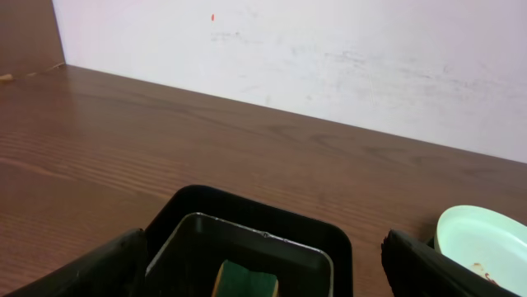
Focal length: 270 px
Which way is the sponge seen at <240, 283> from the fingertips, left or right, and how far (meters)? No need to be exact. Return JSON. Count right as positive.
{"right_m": -0.02}

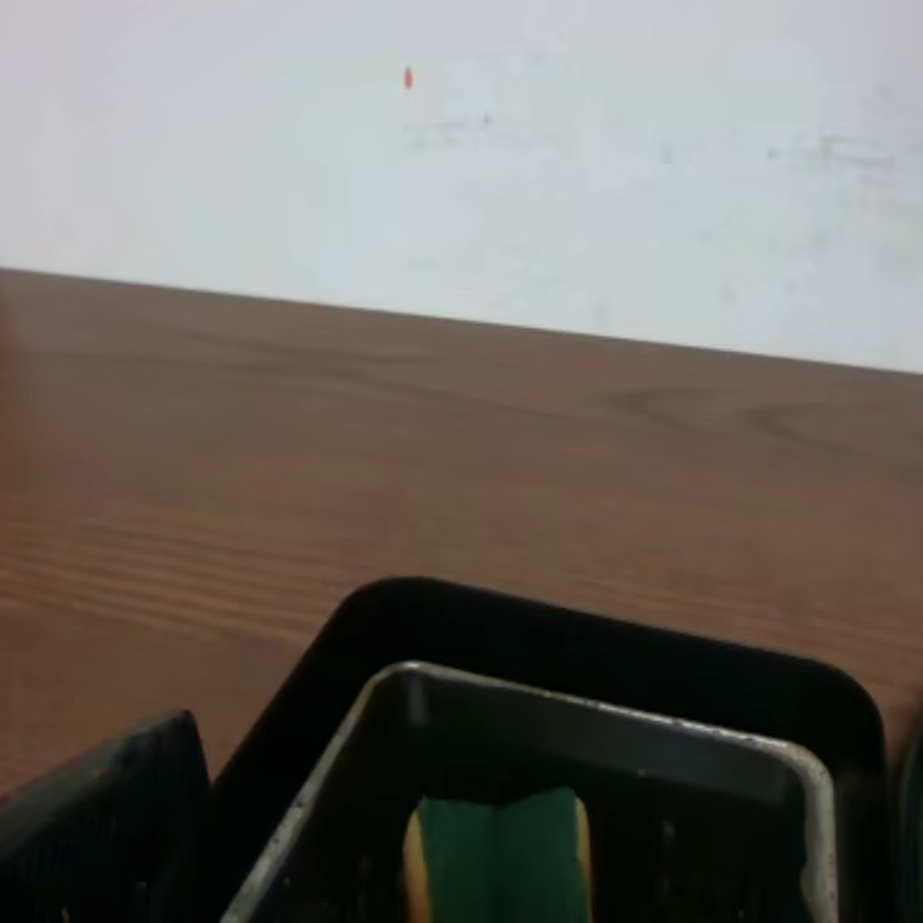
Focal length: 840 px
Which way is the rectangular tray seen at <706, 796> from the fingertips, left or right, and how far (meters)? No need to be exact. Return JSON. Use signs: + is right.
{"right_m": 0.05}

